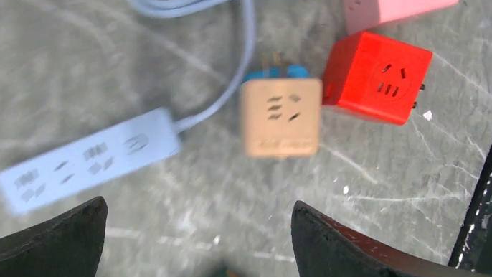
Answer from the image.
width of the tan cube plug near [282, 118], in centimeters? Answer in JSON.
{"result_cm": 5.8}
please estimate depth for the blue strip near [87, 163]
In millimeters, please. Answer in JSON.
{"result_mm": 280}
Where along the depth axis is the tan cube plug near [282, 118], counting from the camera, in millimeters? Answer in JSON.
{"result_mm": 228}
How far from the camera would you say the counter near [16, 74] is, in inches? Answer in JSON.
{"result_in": 11.4}
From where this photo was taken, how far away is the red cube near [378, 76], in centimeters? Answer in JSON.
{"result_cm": 23.6}
